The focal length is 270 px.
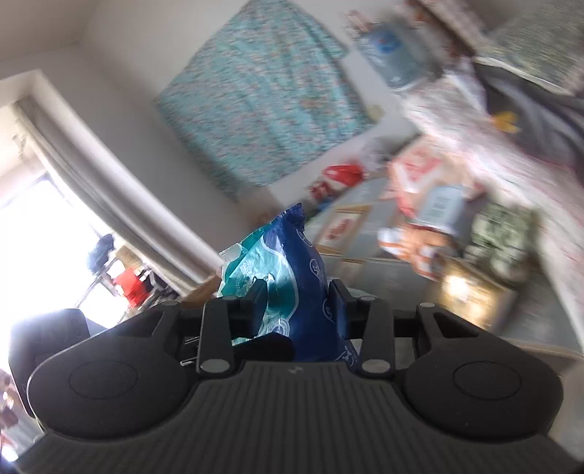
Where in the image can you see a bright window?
(37, 237)

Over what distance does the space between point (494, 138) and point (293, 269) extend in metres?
0.307

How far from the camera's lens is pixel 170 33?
4.926 feet

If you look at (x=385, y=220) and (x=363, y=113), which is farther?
(x=363, y=113)

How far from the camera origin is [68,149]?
1.383 meters

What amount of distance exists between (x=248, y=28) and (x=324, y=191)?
1.313 metres

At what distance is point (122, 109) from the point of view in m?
1.680

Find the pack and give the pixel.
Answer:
(292, 263)

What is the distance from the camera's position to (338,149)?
1860 mm

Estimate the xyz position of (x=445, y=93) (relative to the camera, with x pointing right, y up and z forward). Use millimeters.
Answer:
(286, 253, 424)

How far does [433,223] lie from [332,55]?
1.652m

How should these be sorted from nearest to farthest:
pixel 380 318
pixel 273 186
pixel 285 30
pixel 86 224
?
pixel 380 318
pixel 285 30
pixel 273 186
pixel 86 224

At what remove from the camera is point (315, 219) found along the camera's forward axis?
2.253ft

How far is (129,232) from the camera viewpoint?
5.294ft

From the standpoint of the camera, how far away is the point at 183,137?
76.36 inches

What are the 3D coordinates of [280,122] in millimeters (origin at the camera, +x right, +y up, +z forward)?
(-106, 706, 1799)

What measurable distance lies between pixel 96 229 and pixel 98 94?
1.634 meters

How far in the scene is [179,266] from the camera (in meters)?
1.721

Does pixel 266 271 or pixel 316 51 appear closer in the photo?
pixel 266 271
